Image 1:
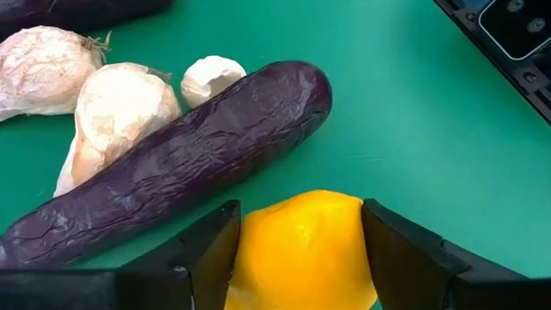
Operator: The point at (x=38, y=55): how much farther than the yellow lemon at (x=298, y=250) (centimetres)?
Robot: 4.1 cm
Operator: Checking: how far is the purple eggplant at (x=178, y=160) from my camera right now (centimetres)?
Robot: 11.6 cm
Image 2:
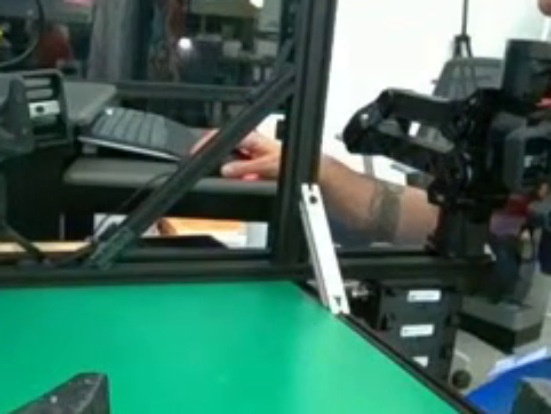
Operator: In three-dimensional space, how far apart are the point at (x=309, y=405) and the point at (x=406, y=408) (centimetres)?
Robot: 7.2 cm
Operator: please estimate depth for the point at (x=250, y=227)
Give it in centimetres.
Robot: 88.8 cm
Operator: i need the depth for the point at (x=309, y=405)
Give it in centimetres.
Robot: 52.0 cm
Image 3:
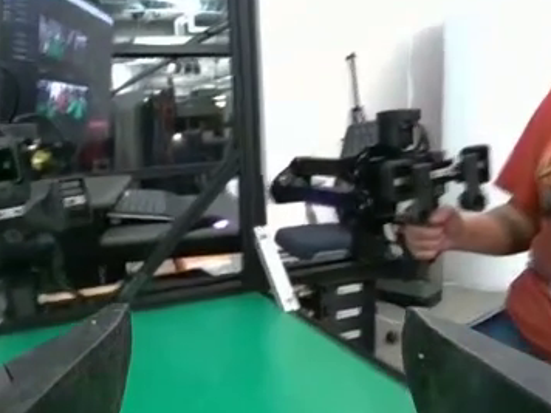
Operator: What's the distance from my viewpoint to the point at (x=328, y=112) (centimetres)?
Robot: 328.4 cm
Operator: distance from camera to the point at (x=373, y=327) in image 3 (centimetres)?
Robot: 94.4 cm
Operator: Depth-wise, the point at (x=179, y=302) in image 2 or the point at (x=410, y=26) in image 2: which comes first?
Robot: the point at (x=179, y=302) in image 2
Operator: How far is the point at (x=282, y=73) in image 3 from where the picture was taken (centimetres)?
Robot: 333.8 cm
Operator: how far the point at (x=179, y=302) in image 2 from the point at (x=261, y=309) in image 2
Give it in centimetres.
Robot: 7.8 cm
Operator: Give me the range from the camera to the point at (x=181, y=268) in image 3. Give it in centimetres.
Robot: 87.1 cm
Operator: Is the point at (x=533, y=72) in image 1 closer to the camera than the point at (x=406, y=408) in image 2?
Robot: yes
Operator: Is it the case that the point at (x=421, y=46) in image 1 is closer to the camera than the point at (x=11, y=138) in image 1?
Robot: no
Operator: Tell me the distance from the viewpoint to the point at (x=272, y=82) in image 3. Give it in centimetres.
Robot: 338.3 cm
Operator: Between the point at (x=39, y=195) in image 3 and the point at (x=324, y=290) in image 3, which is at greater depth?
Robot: the point at (x=324, y=290) in image 3
